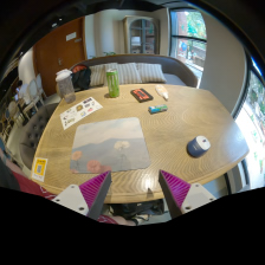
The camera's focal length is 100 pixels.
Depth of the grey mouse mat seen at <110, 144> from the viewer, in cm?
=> The depth is 34 cm.
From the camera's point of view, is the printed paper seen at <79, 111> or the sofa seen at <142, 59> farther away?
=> It's the sofa.
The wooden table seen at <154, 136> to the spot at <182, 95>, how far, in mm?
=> Around 392 mm.
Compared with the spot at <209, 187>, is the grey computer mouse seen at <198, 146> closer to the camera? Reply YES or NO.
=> YES
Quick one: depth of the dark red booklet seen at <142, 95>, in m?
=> 0.51 m, roughly.
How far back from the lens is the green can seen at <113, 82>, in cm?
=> Maybe 46 cm.
